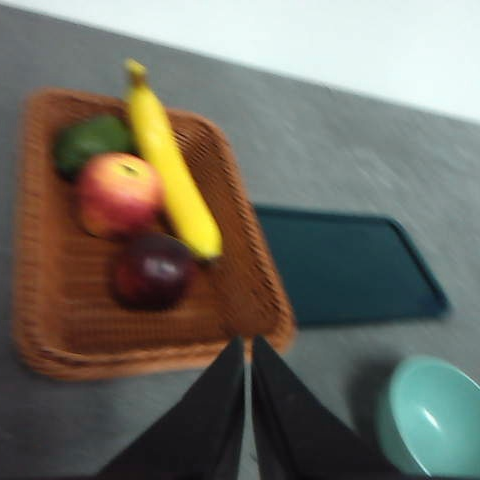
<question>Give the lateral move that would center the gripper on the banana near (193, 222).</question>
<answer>50 millimetres left</answer>
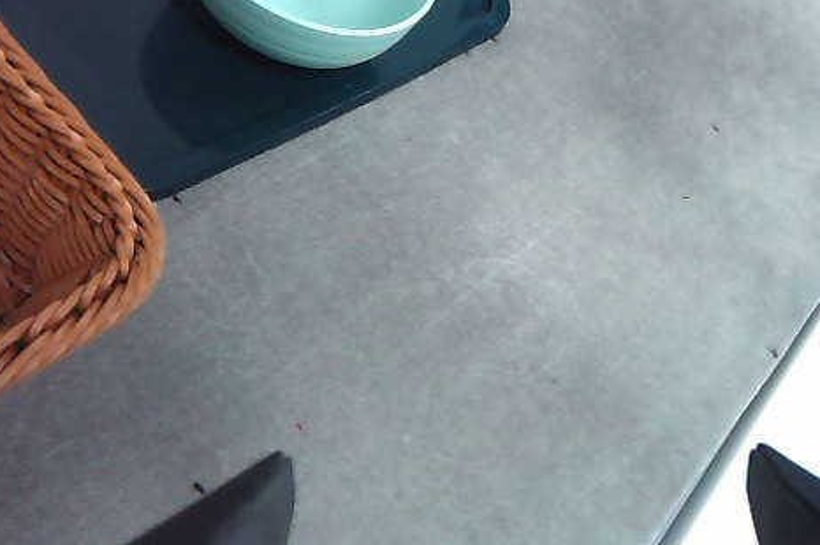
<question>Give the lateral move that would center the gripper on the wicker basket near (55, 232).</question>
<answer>161 millimetres left</answer>
